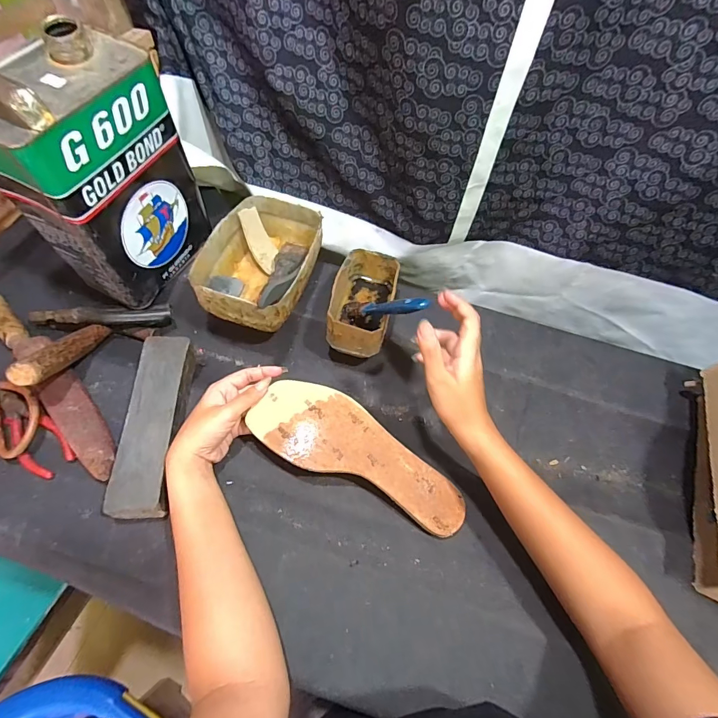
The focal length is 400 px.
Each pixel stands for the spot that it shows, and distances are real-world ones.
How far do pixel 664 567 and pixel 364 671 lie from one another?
1.047 feet

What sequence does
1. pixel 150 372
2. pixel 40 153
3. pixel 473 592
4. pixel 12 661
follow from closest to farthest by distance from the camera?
pixel 40 153 → pixel 473 592 → pixel 150 372 → pixel 12 661

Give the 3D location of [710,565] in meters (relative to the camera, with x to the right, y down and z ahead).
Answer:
(0.329, 0.194, 0.373)

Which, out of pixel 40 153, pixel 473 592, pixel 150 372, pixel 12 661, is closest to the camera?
pixel 40 153

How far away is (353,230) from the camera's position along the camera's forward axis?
0.708m

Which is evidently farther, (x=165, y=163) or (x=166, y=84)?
(x=166, y=84)

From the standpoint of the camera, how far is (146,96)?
38.9cm

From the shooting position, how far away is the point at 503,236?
687 millimetres

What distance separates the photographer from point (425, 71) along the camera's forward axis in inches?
18.65

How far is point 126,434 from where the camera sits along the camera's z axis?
409 mm

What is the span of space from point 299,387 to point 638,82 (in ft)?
1.753

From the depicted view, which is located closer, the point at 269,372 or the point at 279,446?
the point at 279,446

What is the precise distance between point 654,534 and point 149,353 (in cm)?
59.2

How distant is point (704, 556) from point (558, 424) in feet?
0.592

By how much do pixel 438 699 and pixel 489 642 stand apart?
65 millimetres

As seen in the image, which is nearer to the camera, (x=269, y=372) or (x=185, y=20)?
(x=269, y=372)

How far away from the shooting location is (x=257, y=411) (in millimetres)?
422

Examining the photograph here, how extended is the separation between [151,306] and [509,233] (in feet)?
1.882

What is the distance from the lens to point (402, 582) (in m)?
0.390

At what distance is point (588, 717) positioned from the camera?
340 mm

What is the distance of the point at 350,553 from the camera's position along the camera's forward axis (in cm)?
40.0

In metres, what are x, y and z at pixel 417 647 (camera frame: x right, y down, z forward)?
(0.053, 0.262, 0.363)

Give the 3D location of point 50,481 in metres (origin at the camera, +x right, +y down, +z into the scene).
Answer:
(-0.319, 0.127, 0.412)
